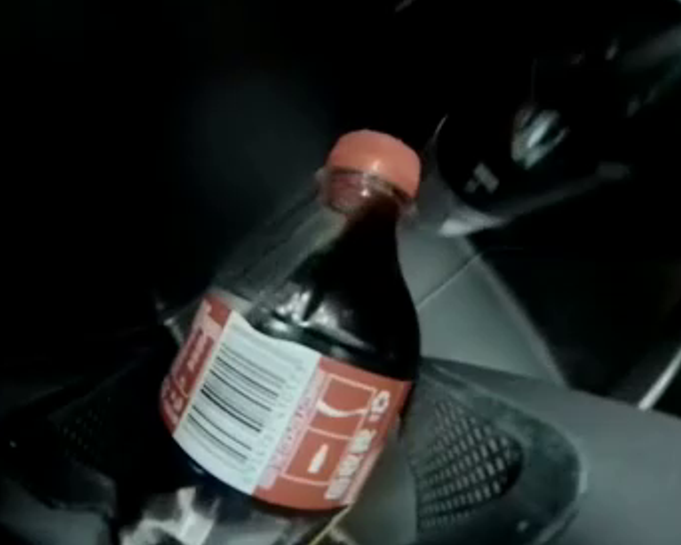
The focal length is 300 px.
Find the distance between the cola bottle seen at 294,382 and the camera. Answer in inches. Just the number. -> 2.4
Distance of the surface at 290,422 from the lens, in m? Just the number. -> 0.060
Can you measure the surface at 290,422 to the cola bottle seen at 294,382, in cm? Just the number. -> 0.9
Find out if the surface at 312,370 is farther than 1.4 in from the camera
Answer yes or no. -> Yes.
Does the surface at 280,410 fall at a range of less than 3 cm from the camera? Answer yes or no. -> No.
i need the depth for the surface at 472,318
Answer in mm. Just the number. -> 271
